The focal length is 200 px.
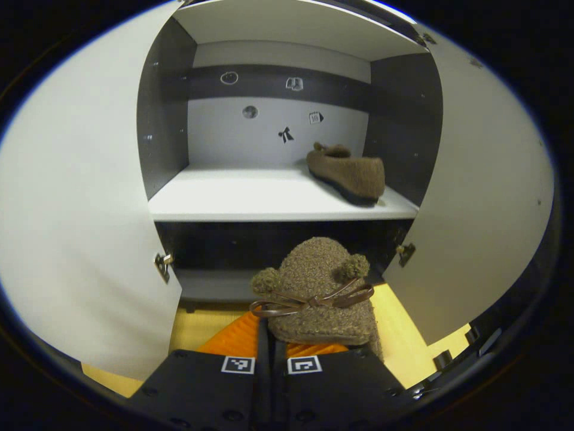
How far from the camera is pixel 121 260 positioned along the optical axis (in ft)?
0.476

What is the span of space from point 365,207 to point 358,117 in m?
0.343

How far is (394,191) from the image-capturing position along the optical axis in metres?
0.403

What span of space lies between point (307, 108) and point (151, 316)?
58.6 cm

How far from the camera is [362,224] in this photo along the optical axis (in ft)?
1.735

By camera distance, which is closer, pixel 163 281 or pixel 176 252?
pixel 163 281

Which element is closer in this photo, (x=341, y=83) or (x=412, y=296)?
(x=412, y=296)

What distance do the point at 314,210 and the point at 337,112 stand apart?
1.188 ft

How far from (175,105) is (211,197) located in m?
0.253

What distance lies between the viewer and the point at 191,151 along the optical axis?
426 mm

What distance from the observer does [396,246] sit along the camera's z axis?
38.0cm

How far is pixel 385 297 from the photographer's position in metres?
0.481

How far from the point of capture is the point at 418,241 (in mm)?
311

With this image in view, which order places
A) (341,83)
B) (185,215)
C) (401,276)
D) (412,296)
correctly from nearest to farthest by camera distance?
1. (185,215)
2. (412,296)
3. (401,276)
4. (341,83)

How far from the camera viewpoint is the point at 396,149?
1.242ft

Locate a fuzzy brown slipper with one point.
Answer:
[317,293]

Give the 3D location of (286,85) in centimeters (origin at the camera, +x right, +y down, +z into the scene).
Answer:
(0.6, -37.1, 37.6)

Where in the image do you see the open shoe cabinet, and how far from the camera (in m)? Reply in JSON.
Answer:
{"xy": [161, 137], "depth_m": 0.256}

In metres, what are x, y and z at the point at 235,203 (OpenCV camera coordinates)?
(-0.075, -0.021, 0.271)
